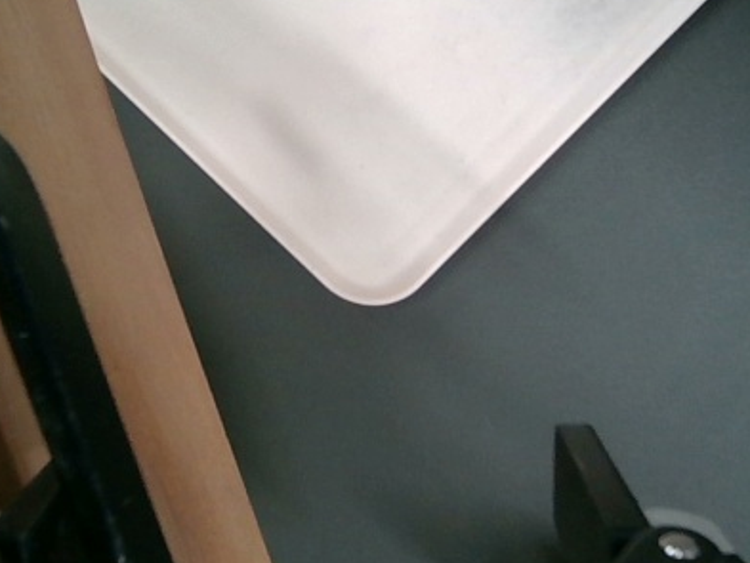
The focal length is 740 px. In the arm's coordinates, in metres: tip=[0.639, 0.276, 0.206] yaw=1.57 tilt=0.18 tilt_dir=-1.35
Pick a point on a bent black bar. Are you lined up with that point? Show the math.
Bent black bar: at (44, 300)
Spot straight below the gripper: (438, 218)
Offset right in the image ≈ -0.034 m
Offset up in the image ≈ 0.043 m, ignoring height (the point only appears below the landing spot because of the viewpoint)
Image right, in the arm's axes = (cos(yaw), sin(yaw)) = (cos(1.57), sin(1.57)) = (0.001, 1.000)
Image up, in the arm's axes = (-sin(yaw), cos(yaw)) = (-1.000, 0.001)
Move = offset right × image right + offset up × image up = -0.034 × (0.001, 1.000) + 0.043 × (-1.000, 0.001) = (-0.043, -0.034) m
Goal = tip + move = (0.639, 0.276) + (-0.043, -0.034) = (0.596, 0.242) m
Distance to move = √((-0.043)² + (-0.034)²) = 0.055 m
Lined up (within 0.02 m)? 0.055 ≥ 0.02, so no
